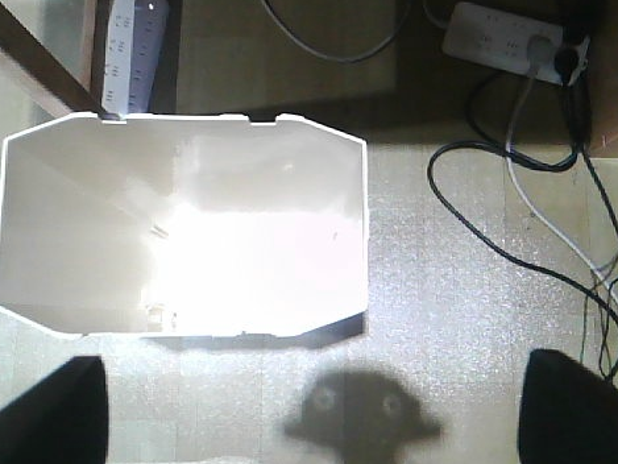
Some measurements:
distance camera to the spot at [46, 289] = 60.8 cm
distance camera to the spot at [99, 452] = 11.3 cm
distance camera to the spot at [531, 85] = 106.7 cm
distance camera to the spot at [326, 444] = 97.6 cm
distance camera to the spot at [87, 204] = 69.1 cm
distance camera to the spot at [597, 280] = 101.4 cm
